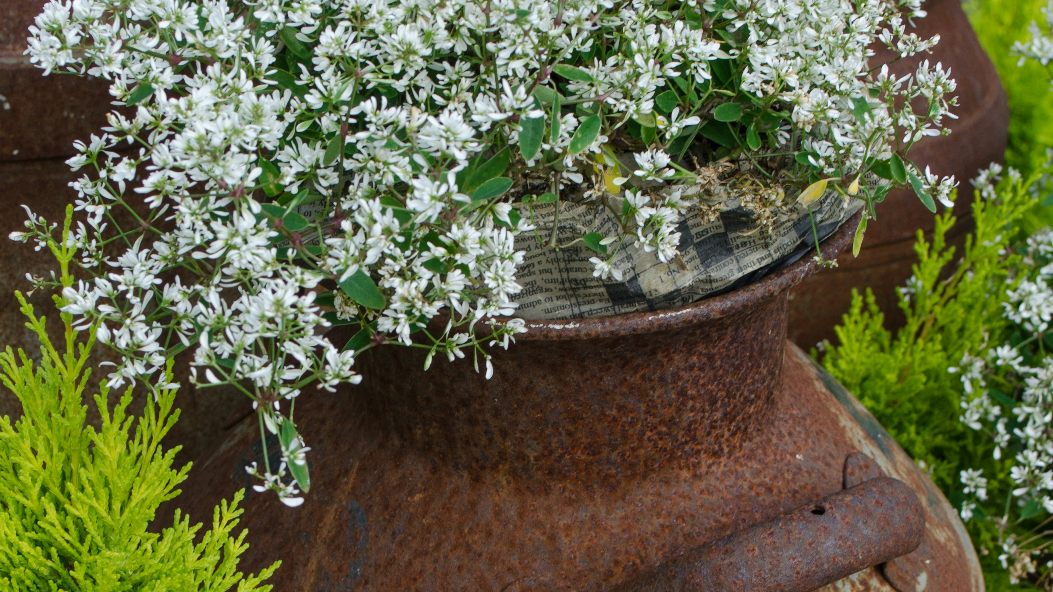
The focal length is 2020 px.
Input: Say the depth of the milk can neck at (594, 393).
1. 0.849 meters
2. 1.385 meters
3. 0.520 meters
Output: 1.
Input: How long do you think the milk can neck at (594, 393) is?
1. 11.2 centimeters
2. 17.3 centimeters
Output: 2.
